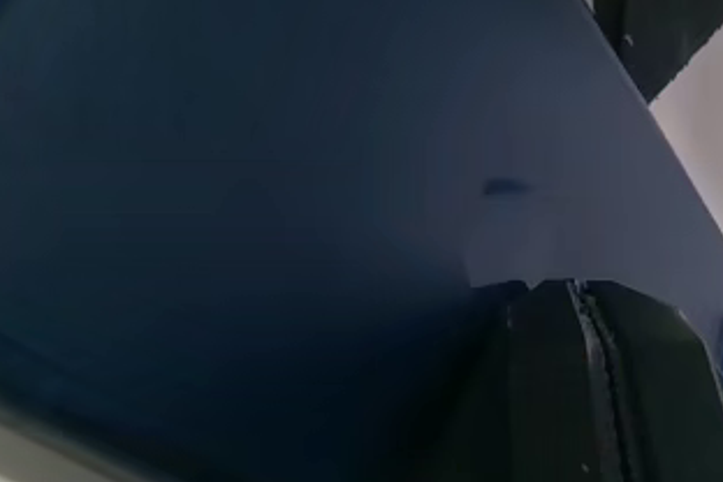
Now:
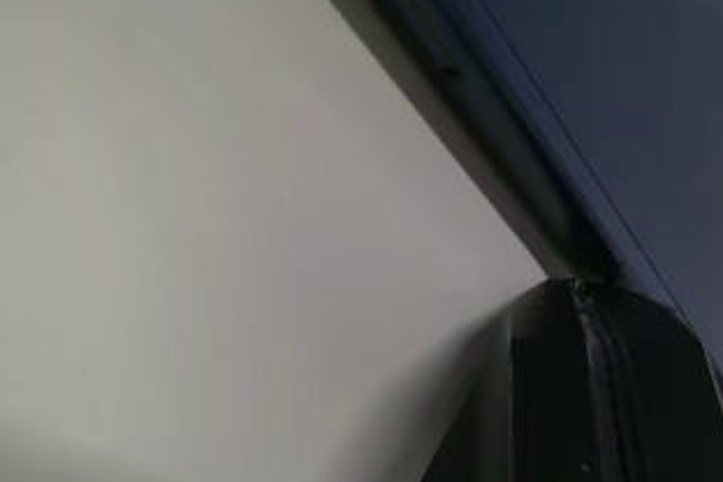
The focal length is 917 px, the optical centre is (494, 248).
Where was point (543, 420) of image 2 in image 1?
on the gripper
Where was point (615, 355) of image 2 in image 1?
on the gripper
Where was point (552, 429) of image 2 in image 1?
on the gripper
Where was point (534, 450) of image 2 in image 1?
on the gripper
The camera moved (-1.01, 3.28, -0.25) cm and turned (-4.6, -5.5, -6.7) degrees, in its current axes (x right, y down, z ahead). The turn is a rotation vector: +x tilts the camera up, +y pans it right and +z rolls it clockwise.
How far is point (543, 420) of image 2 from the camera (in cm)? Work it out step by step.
Same point in image 1: it moves with the camera, so can't triangulate
Depth by eye ≈ 7.0 cm
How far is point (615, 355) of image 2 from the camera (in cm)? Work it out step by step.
Same point in image 1: it moves with the camera, so can't triangulate
Depth by eye ≈ 8.0 cm
